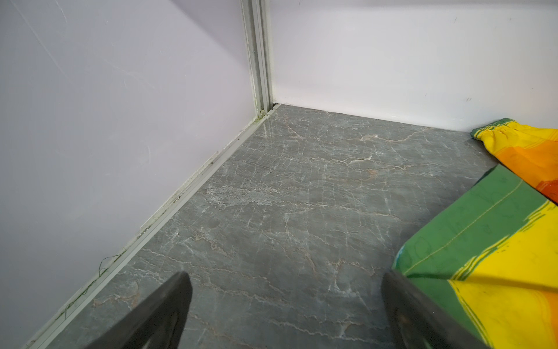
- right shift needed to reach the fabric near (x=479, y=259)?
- Yes
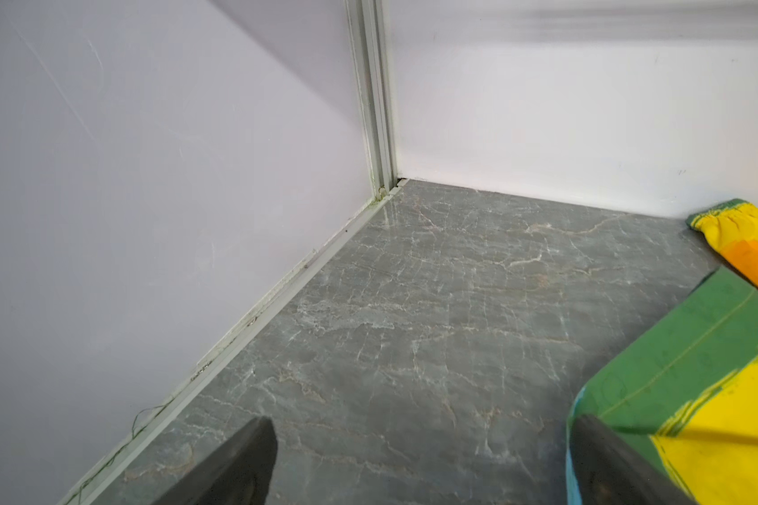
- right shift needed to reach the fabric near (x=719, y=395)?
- Yes
